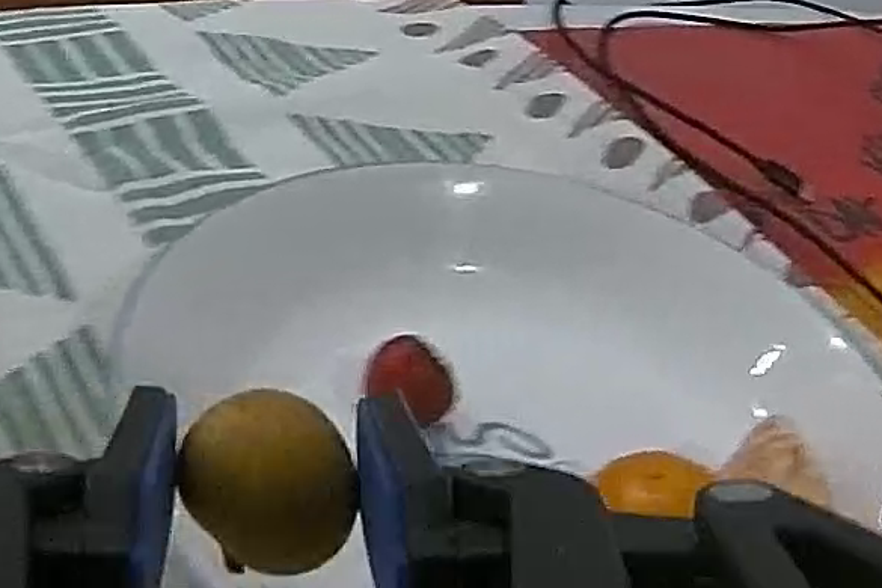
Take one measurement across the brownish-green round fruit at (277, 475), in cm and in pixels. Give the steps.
Actual size ≈ 2.0 cm
Edges: (211, 533), (334, 426)
Size in pixels = √((334 - 211)² + (533 - 426)²) = 163 px
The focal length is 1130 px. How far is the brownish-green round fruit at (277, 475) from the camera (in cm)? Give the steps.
Depth = focal length × actual size / size in pixels = 1130 × 2.0 / 163 = 13.9 cm
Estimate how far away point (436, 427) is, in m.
0.295
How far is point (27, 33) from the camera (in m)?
0.478
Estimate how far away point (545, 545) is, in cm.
8.8
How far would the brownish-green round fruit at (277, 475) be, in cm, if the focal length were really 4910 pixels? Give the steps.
Depth = focal length × actual size / size in pixels = 4910 × 2.0 / 163 = 60.2 cm
